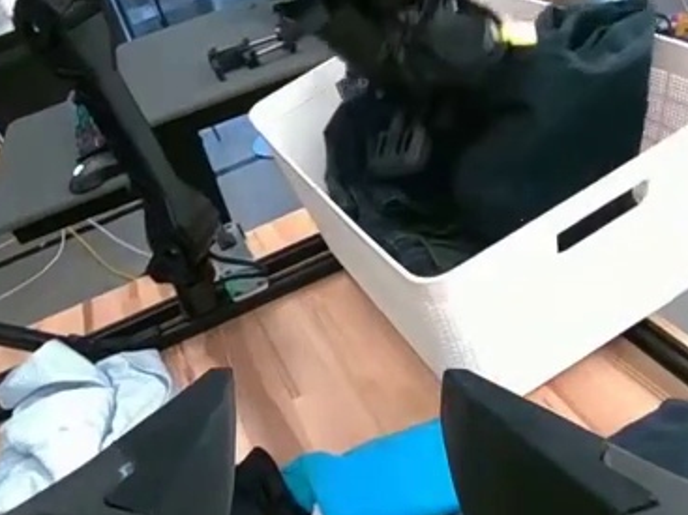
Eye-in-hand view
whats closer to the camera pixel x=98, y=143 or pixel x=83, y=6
Pixel x=83, y=6.
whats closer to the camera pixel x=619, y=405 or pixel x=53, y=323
Pixel x=619, y=405.
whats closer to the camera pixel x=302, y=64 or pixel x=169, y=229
Pixel x=169, y=229.
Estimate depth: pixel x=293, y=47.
110.9 centimeters.
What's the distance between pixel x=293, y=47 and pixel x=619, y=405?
82.6 centimeters.
